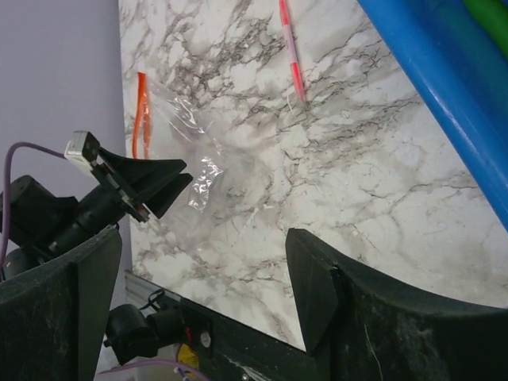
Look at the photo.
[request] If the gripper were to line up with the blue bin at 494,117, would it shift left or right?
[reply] Right.
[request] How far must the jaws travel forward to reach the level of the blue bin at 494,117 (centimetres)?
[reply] 4.6 centimetres.
